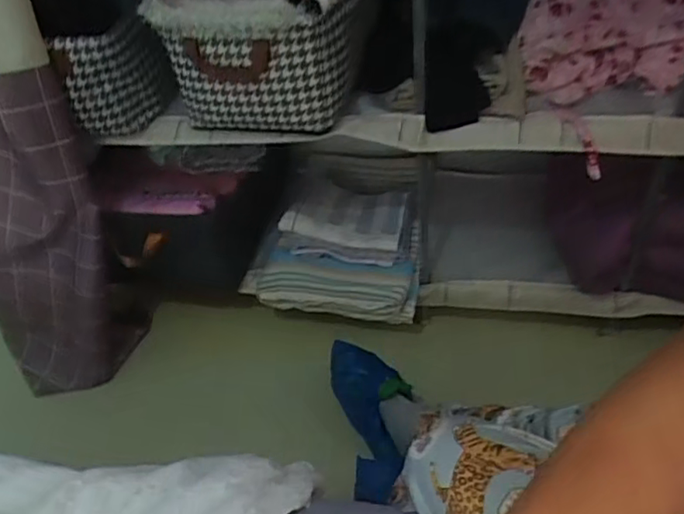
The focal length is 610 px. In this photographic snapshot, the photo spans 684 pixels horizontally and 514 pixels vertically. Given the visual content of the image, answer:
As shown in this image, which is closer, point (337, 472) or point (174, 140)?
point (174, 140)

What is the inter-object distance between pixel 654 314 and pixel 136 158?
108.3 cm

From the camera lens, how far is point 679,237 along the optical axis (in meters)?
1.126

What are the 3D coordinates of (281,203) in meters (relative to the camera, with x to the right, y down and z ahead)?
(-0.151, -0.134, 1.503)

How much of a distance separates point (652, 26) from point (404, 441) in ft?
2.787

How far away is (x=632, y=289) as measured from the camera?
121.1 cm

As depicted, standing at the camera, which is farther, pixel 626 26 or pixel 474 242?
pixel 474 242

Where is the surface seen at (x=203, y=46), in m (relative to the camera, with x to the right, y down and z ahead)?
(-0.217, -0.329, 0.951)

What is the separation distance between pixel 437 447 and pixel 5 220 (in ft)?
2.994

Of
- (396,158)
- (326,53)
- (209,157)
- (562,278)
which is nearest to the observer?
(326,53)

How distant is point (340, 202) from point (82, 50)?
65.2 centimetres

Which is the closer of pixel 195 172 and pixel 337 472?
pixel 195 172

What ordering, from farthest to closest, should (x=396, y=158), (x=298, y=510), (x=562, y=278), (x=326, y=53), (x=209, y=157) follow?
(x=396, y=158)
(x=562, y=278)
(x=209, y=157)
(x=326, y=53)
(x=298, y=510)

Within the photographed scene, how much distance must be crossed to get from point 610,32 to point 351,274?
66.1 centimetres

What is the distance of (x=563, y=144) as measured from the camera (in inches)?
40.69

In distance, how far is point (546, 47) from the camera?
1077 mm

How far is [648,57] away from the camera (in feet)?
3.482

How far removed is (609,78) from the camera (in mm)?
1087

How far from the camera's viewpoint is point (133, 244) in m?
1.267

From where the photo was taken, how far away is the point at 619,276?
1.211 metres

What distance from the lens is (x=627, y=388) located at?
0.364 meters

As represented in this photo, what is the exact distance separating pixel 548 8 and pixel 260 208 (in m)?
0.731

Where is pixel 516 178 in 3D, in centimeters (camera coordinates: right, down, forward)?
(43.7, -19.6, 152.2)
